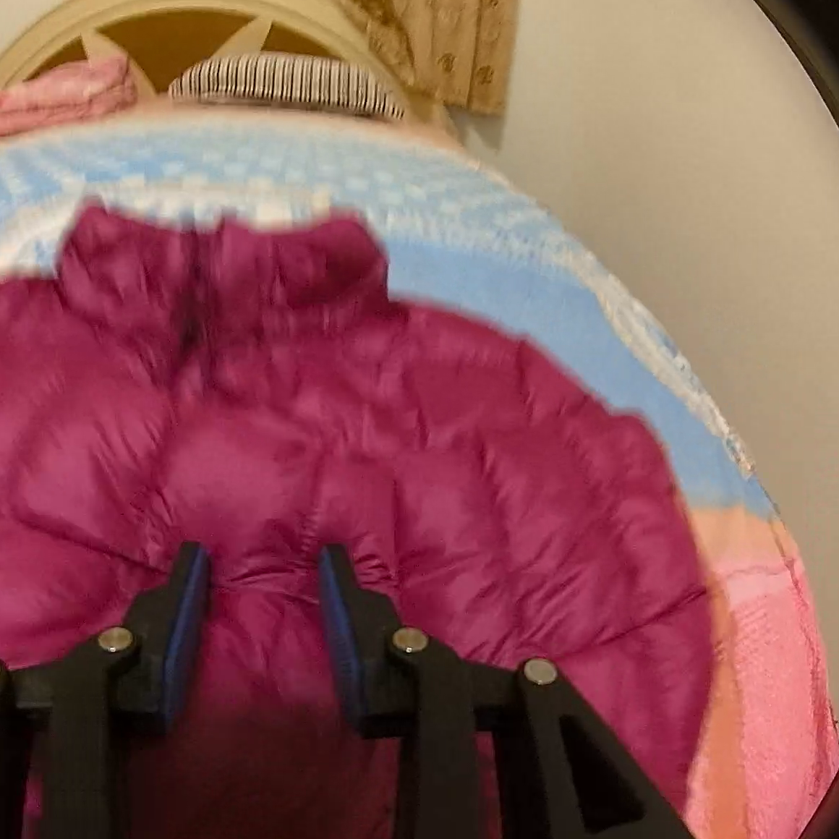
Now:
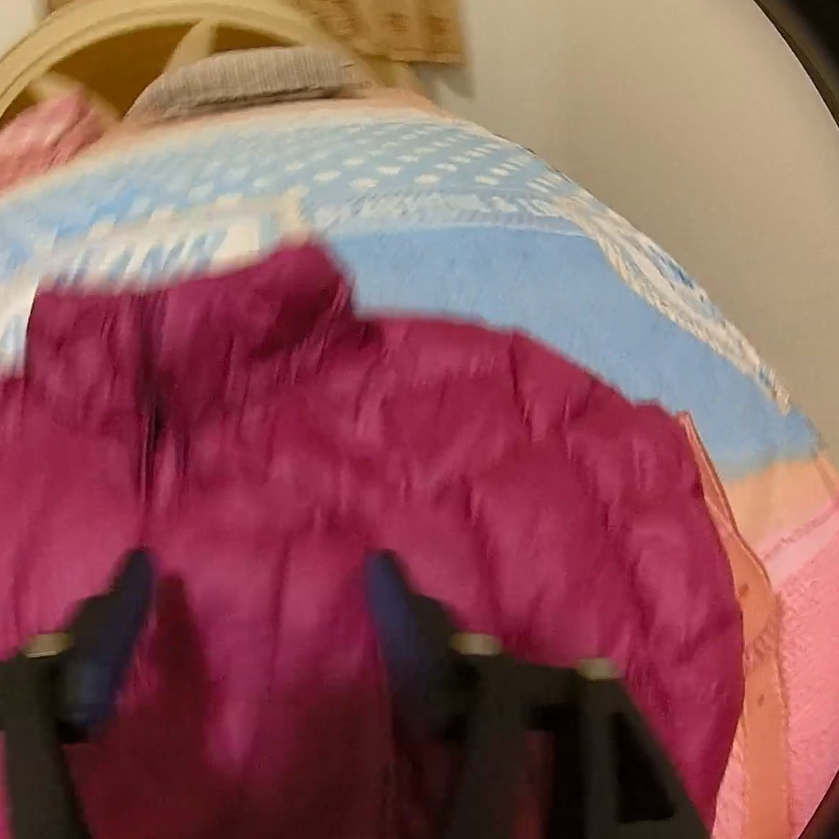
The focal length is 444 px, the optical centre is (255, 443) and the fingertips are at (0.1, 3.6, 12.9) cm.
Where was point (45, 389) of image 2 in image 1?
[71, 295]
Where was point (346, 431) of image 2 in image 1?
[368, 384]
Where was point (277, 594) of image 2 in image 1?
[302, 505]
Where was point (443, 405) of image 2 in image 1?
[457, 381]
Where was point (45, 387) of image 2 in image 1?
[72, 293]
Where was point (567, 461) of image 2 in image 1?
[563, 443]
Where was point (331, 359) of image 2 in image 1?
[358, 324]
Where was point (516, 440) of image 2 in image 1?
[517, 421]
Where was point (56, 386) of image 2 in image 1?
[84, 293]
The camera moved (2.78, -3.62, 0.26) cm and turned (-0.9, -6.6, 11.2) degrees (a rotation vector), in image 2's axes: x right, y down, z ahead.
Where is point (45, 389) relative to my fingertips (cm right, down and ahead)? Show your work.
Same point in image 1: (71, 295)
Lens distortion: too large to triangulate
Estimated depth ≈ 22.5 cm
Right of the camera ≈ -11.6 cm
Down from the camera ≈ -3.0 cm
Offset = (right, down, depth) − fingertips = (-11.6, -3.0, 22.5) − (0.1, 3.6, 12.9) = (-11.7, -6.6, 9.6) cm
Is that point where the fingertips would close? no
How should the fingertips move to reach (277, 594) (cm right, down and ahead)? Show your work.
Same point in image 1: (302, 505)
Lens distortion: small
Without the rotation = (302, 505) rotated by (0.9, 6.6, -11.2) degrees = (365, 484)
Disparity in y = 484 − 594 = -110 px
Pixels from centre = 484 − 443 = 41 px
Depth = (focal length × move down − pixels from centre × move ahead) / disparity = (444 × (-3.62) − 41 × 0.26) / (-110) = (-1607.28 − 10.66) / (-110) = -1617.94 / (-110) = 14.7 cm
Right of the camera ≈ 0.7 cm
Down from the camera ≈ 5.2 cm
Offset = (right, down, depth) − fingertips = (0.7, 5.2, 14.7) − (0.1, 3.6, 12.9) = (0.6, 1.6, 1.8) cm
Is that point where the fingertips would close? no
